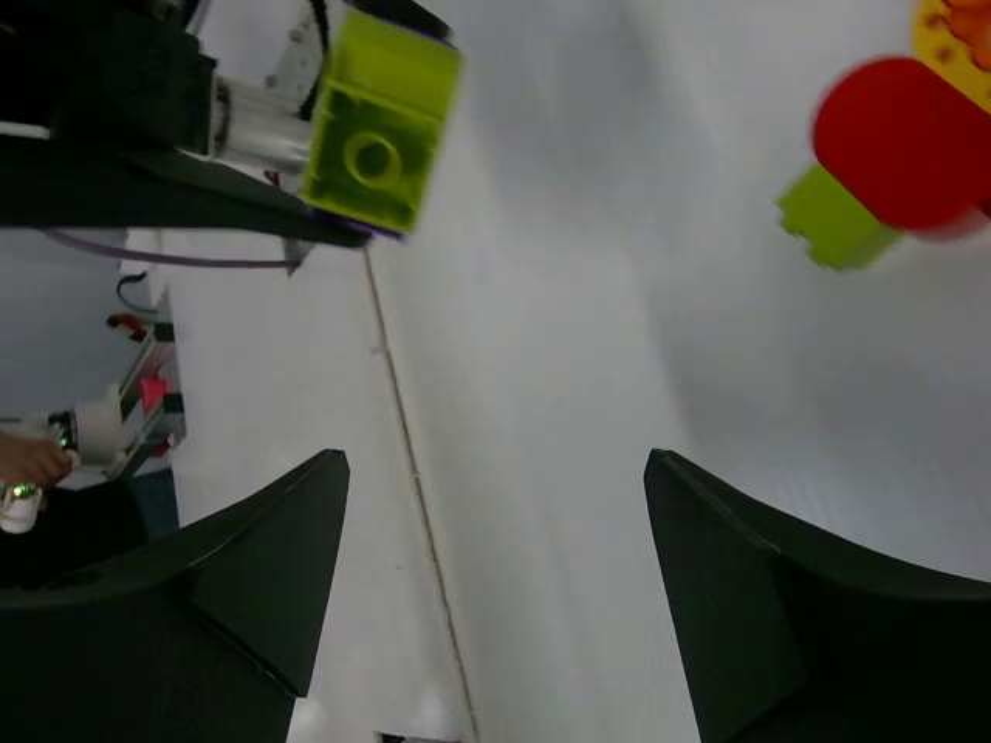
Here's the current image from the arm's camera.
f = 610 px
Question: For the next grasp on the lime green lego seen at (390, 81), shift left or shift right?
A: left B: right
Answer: A

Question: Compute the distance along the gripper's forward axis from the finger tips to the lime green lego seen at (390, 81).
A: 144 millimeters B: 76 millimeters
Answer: B

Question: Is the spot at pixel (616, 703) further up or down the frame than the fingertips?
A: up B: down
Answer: B

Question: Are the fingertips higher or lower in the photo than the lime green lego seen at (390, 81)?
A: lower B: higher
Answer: A

